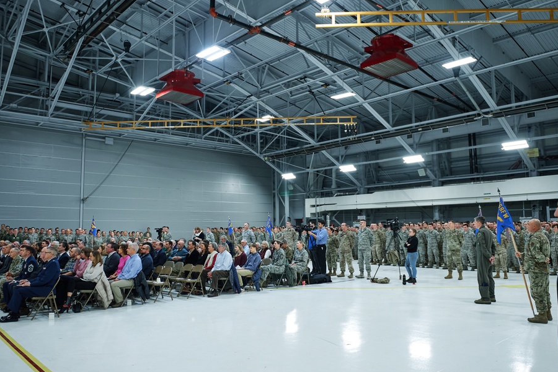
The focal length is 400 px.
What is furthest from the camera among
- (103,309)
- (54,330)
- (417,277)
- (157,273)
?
(417,277)

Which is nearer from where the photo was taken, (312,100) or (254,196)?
(312,100)

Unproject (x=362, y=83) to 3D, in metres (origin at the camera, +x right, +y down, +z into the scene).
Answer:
(3.43, -4.21, 16.26)

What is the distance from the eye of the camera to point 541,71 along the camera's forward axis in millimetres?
16407

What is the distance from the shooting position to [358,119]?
23368mm

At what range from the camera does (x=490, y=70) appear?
14280 millimetres

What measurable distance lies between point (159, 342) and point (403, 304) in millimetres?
4727

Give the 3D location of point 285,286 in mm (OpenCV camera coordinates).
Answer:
(182, 2747, 10917)

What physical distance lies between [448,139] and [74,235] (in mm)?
19357

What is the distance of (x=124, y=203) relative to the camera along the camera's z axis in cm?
2131

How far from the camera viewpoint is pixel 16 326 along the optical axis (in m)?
6.51

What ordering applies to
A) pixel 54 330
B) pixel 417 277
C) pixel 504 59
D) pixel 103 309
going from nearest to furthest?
1. pixel 54 330
2. pixel 103 309
3. pixel 417 277
4. pixel 504 59

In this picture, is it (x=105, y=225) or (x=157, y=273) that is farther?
(x=105, y=225)

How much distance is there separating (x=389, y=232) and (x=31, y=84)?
17008mm

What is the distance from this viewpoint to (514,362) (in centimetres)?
431

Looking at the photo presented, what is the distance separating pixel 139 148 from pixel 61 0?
29.1 feet

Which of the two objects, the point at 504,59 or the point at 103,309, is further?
the point at 504,59

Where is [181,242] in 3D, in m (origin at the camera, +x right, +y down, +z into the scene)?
(-2.79, 1.60, 11.45)

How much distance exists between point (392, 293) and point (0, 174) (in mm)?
17386

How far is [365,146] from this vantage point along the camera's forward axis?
77.8 ft

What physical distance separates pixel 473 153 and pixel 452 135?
2191 mm

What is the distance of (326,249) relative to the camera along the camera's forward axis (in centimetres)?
1310

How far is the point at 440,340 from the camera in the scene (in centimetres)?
522
